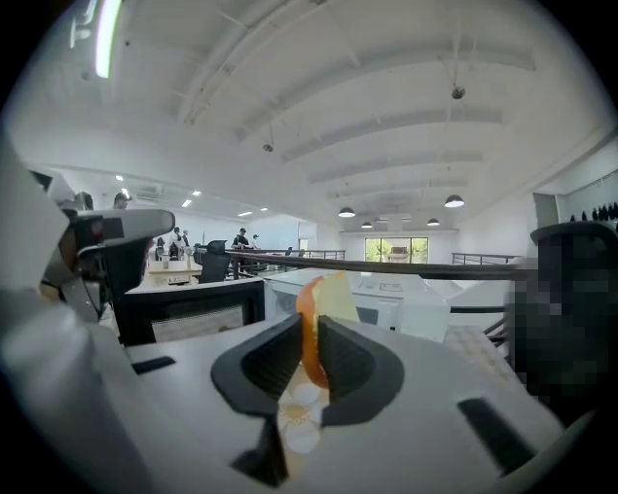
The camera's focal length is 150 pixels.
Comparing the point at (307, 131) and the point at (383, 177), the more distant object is the point at (383, 177).
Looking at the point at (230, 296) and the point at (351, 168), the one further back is the point at (351, 168).
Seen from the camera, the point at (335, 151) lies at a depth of 347 cm.
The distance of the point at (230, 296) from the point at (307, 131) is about 372 cm.
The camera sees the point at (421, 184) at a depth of 400 cm.
